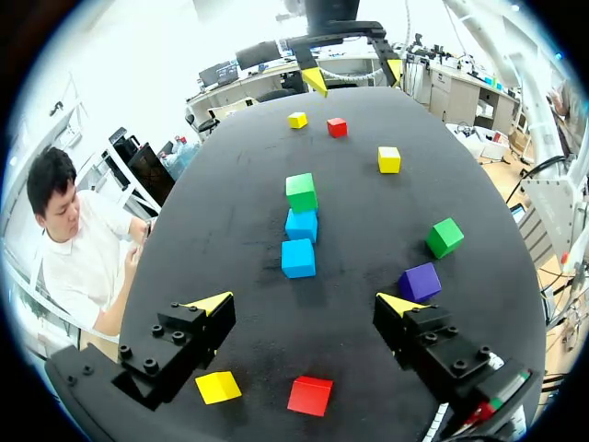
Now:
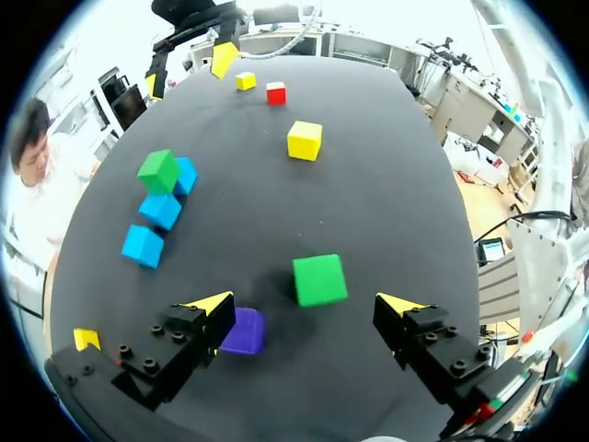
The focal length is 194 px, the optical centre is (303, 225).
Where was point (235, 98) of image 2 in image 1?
[297, 136]
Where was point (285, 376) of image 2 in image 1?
[449, 309]
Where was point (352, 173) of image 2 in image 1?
[424, 176]
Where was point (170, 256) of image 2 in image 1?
[328, 262]
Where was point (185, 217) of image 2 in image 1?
[325, 231]
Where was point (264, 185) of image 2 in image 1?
[377, 195]
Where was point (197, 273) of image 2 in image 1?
[361, 265]
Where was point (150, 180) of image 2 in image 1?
[303, 197]
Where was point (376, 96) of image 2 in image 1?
[403, 115]
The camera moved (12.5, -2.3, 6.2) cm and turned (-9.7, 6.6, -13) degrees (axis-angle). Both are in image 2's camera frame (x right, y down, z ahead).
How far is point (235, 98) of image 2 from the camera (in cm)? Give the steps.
Same point in image 1: (297, 136)
Lens distortion: too large to triangulate
Depth ≈ 29.2 cm
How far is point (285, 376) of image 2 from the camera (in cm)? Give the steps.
Same point in image 1: (449, 309)
Lens distortion: too large to triangulate
Depth ≈ 11.2 cm
